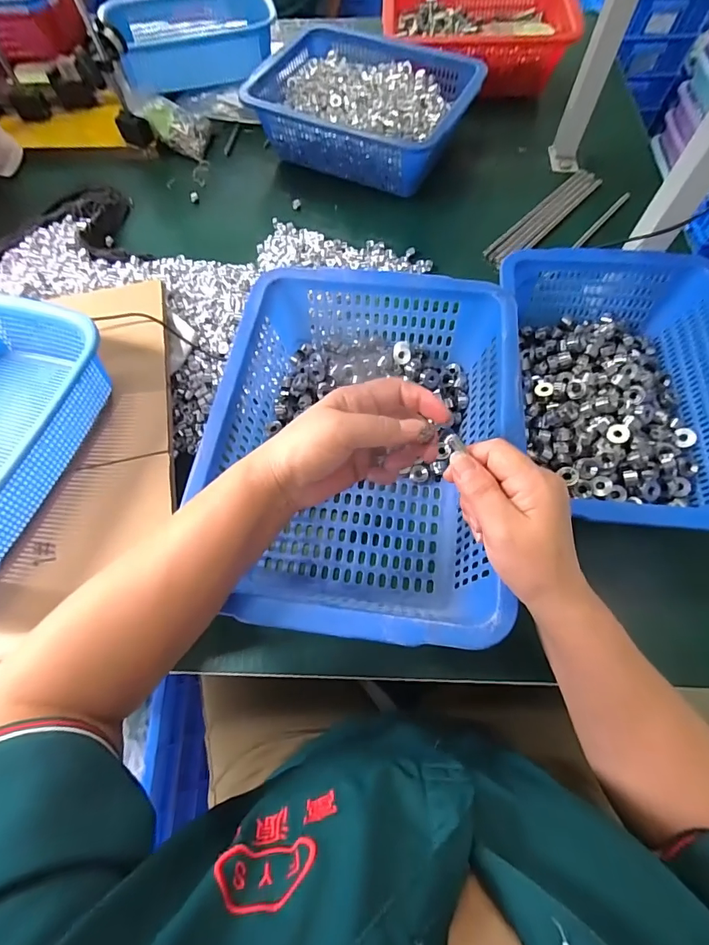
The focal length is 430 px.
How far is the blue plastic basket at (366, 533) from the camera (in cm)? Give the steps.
Endpoints: (352, 271), (354, 639)
True span ≈ 36.8 cm
Span in the image = √((354 − 352)² + (639 − 271)²) = 368 px
Depth = focal length × true span / span in the image = 430 × 36.8 / 368 = 43.0 cm
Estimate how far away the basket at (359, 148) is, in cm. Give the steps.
Endpoints: (253, 73), (453, 134)
True span ≈ 32.6 cm
Span in the image = √((453 − 253)² + (134 − 73)²) = 209 px
Depth = focal length × true span / span in the image = 430 × 32.6 / 209 = 67.1 cm
